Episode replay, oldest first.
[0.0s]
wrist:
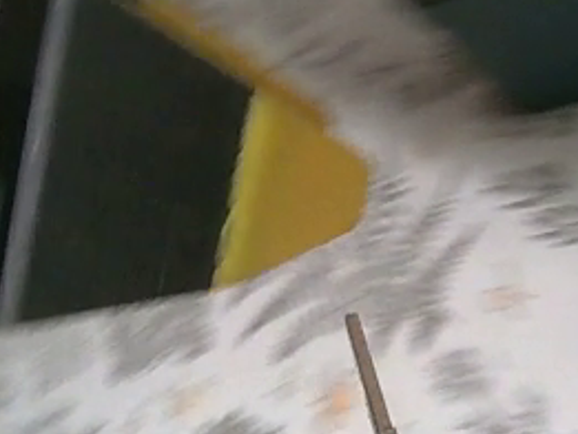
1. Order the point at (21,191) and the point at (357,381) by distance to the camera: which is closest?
The point at (21,191)
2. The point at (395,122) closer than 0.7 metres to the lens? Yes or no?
Yes
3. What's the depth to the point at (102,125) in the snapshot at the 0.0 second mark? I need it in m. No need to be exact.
Roughly 0.15 metres
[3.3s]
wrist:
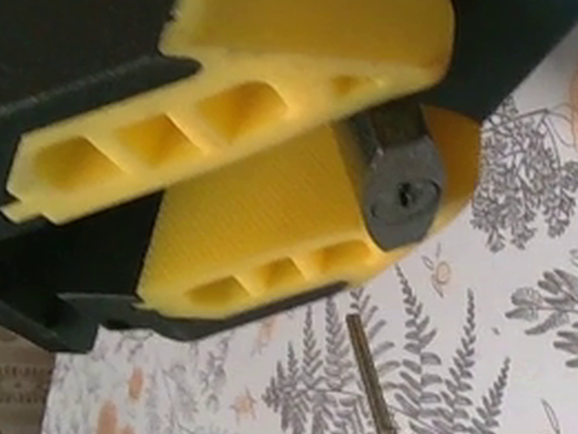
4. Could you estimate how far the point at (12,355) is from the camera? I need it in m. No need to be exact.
Roughly 0.76 metres
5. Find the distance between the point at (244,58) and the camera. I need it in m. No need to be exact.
Roughly 0.11 metres
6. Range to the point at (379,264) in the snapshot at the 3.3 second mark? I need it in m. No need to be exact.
Roughly 0.16 metres
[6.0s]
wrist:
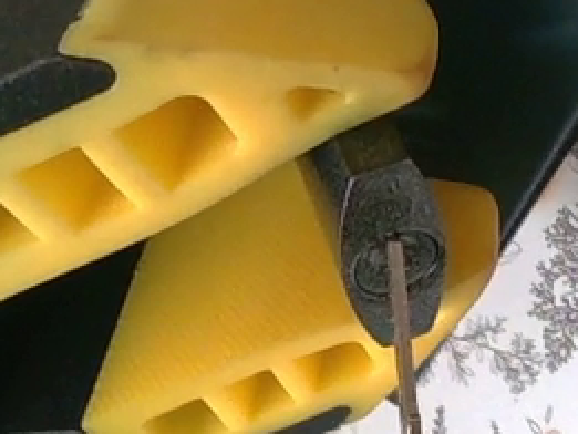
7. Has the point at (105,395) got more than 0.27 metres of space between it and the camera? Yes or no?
No
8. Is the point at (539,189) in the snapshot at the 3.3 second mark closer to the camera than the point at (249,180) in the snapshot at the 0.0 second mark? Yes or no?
No
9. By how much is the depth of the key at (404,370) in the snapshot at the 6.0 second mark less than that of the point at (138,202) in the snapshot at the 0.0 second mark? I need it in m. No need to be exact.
0.06 metres
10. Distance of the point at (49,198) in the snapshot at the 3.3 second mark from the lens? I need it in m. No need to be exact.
Roughly 0.12 metres
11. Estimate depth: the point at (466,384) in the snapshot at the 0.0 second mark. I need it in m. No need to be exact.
Roughly 0.28 metres
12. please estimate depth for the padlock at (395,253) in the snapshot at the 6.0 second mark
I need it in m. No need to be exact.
Roughly 0.09 metres
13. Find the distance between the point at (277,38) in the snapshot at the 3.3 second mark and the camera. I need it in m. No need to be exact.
Roughly 0.11 metres
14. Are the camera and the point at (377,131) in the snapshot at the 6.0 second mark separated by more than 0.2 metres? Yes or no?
No
